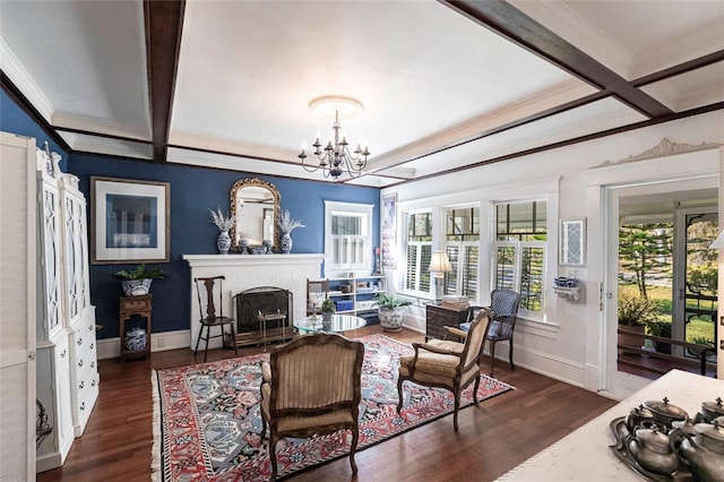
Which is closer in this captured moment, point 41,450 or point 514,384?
point 41,450

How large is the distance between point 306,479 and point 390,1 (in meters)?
2.85

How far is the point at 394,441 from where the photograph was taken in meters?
2.55

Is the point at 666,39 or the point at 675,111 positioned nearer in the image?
the point at 666,39

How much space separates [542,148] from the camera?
393 cm

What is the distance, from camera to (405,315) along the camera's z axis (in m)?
6.07

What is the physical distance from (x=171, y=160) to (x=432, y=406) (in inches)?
180

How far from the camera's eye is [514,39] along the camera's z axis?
185 cm

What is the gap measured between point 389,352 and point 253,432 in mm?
2309

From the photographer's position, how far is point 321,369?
7.09ft

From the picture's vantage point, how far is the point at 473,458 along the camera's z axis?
2365 mm

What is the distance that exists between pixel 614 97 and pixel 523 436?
9.06 feet

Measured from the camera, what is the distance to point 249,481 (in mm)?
2105

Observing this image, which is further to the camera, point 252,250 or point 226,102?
point 252,250

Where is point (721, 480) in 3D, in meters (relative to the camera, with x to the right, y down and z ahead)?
(1.06, 0.70, 0.99)

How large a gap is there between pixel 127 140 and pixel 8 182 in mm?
2196

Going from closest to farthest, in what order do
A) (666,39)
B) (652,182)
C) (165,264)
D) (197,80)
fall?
(666,39)
(197,80)
(652,182)
(165,264)

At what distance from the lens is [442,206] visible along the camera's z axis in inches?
211

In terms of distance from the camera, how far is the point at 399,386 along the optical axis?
3018mm

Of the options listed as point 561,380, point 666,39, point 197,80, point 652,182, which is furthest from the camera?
point 561,380

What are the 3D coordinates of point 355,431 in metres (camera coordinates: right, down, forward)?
(-0.04, 1.27, 2.24)

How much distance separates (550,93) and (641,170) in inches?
48.0

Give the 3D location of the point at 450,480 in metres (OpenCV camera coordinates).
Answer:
(0.57, 1.53, 2.14)
